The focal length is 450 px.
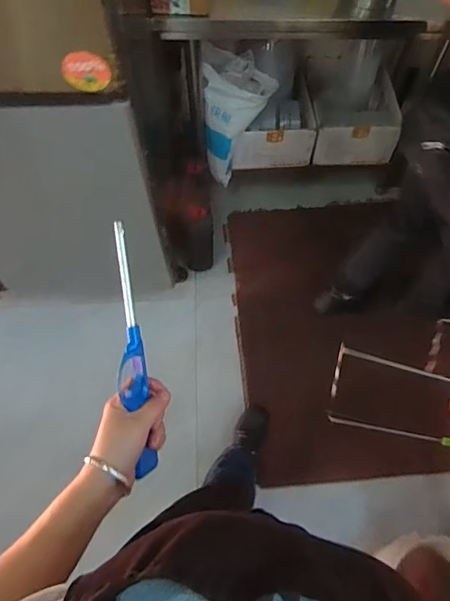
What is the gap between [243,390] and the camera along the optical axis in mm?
1407

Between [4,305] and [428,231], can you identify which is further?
[4,305]

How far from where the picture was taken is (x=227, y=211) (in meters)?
1.738

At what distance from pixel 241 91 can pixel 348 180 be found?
2.169 ft

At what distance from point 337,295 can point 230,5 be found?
0.880 metres

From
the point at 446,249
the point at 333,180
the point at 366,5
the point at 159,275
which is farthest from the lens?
the point at 333,180

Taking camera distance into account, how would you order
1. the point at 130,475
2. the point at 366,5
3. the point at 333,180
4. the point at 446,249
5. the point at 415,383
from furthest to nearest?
the point at 333,180 → the point at 415,383 → the point at 446,249 → the point at 366,5 → the point at 130,475

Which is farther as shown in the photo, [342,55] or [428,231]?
[342,55]

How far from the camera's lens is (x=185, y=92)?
1310 mm

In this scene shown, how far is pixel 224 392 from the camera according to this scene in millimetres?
1396

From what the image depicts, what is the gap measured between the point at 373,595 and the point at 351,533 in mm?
1195

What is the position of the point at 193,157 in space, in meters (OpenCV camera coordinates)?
(-0.102, -0.476, 1.451)

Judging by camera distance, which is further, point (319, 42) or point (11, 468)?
point (11, 468)

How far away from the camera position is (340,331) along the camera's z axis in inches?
56.16

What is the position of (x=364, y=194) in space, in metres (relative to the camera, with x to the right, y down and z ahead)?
(0.566, -0.430, 1.734)

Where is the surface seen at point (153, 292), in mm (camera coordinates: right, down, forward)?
(-239, -31, 1544)

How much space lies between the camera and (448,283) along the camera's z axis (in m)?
1.220

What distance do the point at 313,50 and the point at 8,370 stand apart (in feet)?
4.871

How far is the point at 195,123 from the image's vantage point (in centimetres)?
137.9

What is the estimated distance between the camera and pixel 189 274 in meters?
1.581

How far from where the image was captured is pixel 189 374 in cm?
145.4

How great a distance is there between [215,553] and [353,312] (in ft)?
3.873

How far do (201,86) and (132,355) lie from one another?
3.354ft
